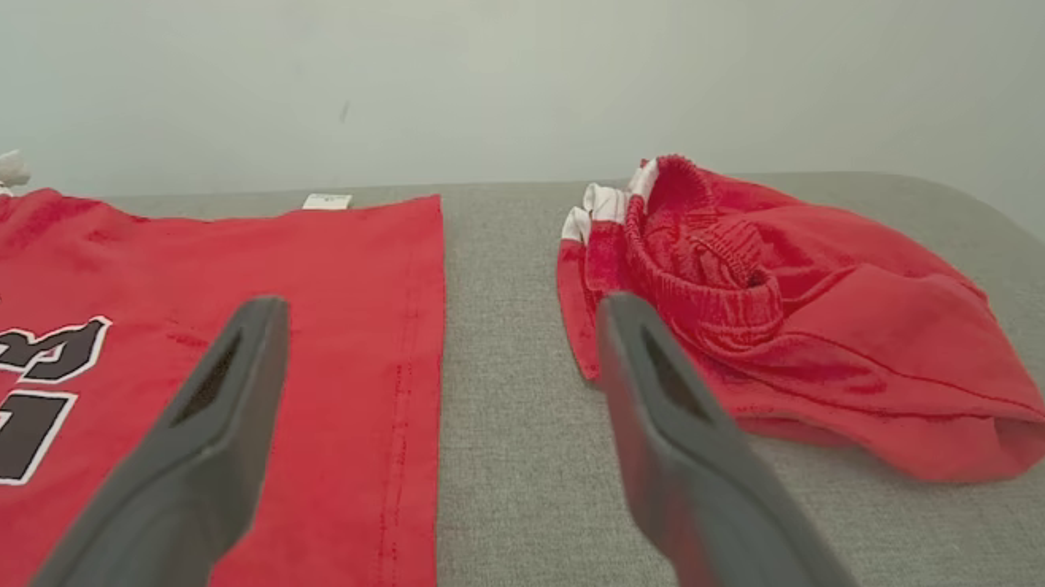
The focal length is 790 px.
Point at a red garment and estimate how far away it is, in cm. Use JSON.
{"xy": [839, 330], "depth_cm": 27.2}
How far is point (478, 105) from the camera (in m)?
0.620
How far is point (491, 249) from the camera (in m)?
0.399
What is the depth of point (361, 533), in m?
0.243
